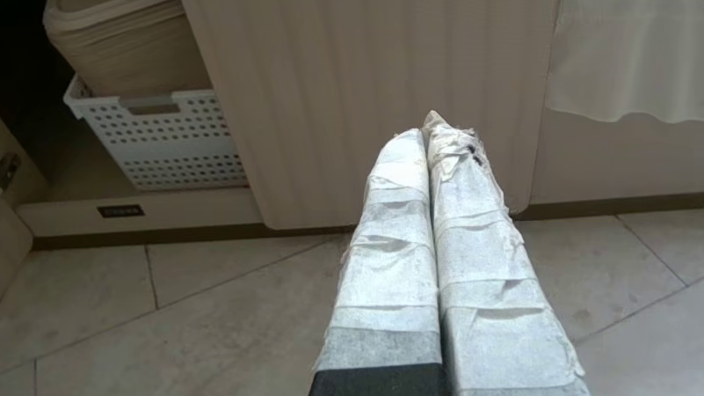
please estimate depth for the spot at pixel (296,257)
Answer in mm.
about 928 millimetres
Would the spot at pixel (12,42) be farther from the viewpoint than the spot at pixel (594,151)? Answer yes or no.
yes
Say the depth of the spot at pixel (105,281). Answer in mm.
about 949 millimetres
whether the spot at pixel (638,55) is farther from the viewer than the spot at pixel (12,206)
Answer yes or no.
no
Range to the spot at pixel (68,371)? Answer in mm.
about 849 millimetres
